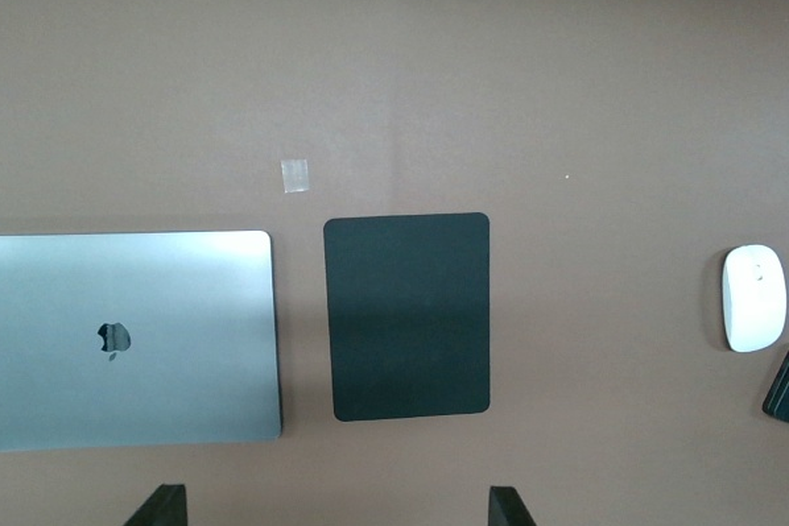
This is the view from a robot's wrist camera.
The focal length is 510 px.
What lateral offset separates the closed silver laptop at (118, 339) from the gripper's fingertips? Reply in plain English. Laterally, the closed silver laptop at (118, 339) lies away from the gripper tips by 23.4 cm left.
From where this photo was taken, how far away is the closed silver laptop at (118, 339)? Reply in plain English. The closed silver laptop at (118, 339) has a depth from the camera of 49.0 cm.
